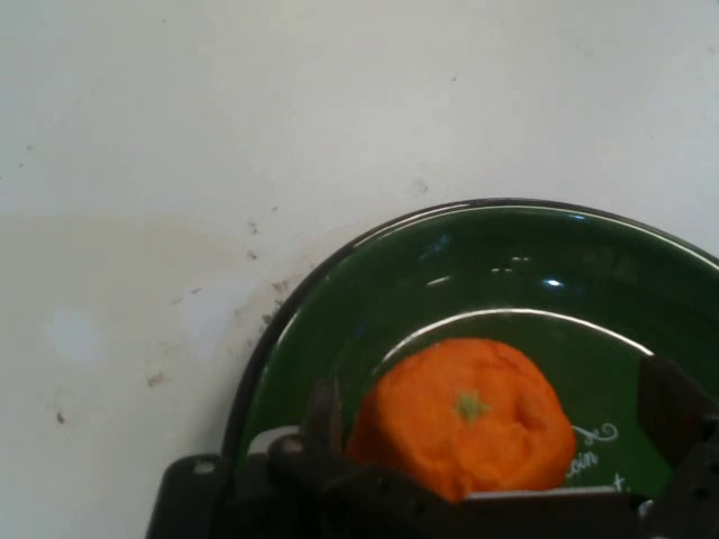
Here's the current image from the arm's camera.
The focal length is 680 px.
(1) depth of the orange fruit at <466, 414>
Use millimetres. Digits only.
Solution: 185
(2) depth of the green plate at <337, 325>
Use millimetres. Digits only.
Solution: 231
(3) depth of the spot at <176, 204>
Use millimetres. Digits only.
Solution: 275
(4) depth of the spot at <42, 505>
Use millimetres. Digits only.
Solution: 198
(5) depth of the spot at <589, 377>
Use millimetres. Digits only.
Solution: 254
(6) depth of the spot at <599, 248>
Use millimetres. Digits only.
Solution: 266
